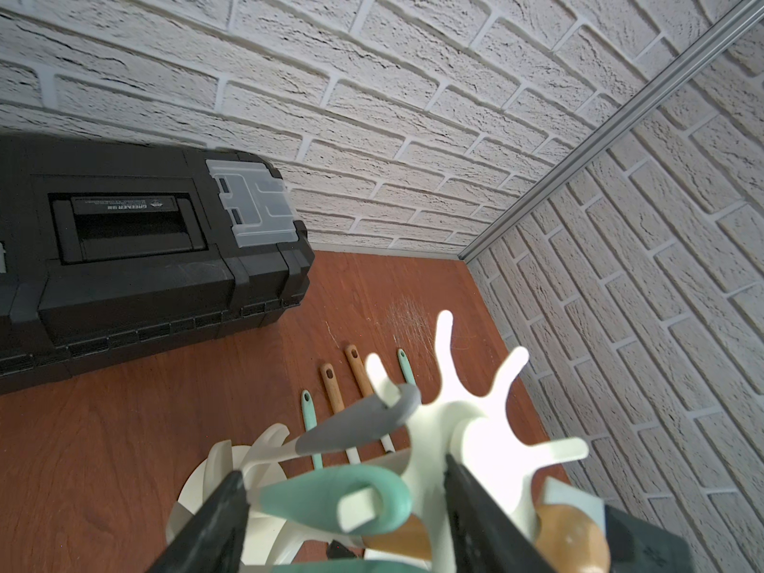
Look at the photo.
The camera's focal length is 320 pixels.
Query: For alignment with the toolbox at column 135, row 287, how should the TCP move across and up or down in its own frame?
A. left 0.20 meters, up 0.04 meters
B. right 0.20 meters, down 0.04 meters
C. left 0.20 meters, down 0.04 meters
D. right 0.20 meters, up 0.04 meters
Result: C
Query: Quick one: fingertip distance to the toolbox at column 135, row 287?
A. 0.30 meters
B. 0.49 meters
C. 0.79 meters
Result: A
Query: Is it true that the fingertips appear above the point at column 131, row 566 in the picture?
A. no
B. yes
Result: B
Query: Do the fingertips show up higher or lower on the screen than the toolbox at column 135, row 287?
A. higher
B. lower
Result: B
